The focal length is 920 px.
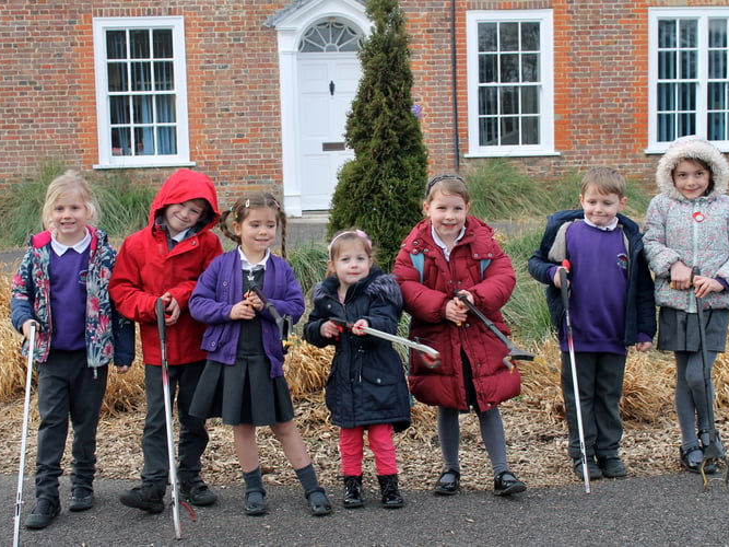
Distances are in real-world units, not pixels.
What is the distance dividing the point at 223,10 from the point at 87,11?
6.32 ft

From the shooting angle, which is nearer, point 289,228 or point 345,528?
point 345,528

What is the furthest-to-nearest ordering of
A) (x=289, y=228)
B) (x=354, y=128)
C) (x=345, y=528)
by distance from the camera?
(x=289, y=228)
(x=354, y=128)
(x=345, y=528)

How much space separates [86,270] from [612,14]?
1125 centimetres

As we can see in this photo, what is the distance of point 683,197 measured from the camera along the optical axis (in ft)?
15.5

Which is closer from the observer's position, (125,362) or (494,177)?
(125,362)

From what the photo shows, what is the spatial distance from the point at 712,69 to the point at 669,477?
11.2 meters

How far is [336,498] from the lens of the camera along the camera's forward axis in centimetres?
448

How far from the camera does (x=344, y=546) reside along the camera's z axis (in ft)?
12.7

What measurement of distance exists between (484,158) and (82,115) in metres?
5.92

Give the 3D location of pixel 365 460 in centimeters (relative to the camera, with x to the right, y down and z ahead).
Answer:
(1, 102, 504)

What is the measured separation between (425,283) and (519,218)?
7.26 meters

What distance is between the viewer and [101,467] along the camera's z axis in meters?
5.03

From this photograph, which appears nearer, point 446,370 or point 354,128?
point 446,370

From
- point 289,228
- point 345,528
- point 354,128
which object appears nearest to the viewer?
point 345,528

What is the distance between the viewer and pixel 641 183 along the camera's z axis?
1410 centimetres

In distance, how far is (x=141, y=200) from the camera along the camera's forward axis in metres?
12.5

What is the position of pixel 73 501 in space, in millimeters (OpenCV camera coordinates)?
(-1385, 1085, 4400)

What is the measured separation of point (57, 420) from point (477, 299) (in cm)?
206

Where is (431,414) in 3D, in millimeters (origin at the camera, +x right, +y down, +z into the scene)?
(399, 840, 5532)

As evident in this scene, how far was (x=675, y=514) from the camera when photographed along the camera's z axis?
410 centimetres

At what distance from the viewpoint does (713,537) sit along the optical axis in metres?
3.85

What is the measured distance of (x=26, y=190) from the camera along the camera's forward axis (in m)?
12.7
